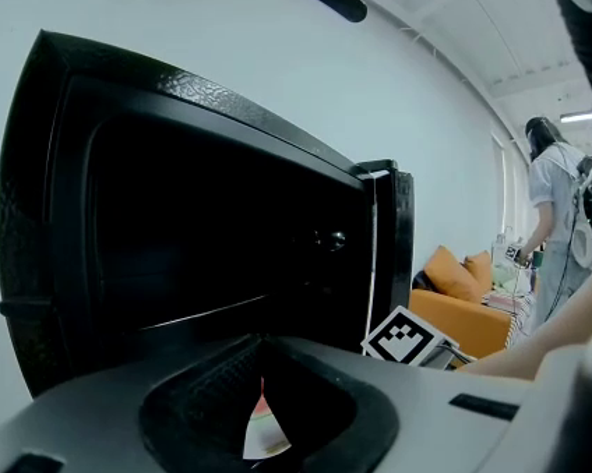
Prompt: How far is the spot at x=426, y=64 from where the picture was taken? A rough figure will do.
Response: 142 cm

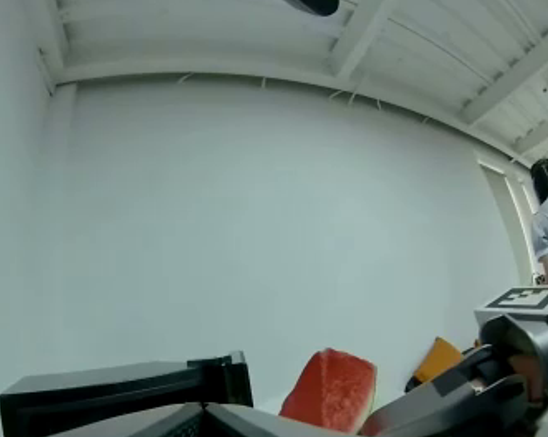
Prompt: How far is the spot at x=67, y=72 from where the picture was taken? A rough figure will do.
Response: 112 cm

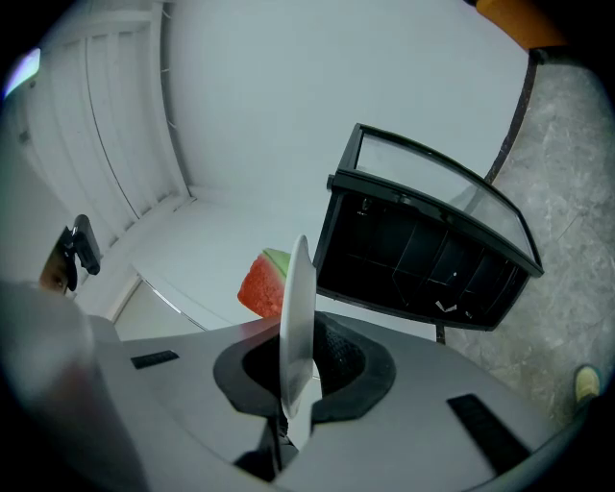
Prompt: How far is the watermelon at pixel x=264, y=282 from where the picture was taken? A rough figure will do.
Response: 12 cm

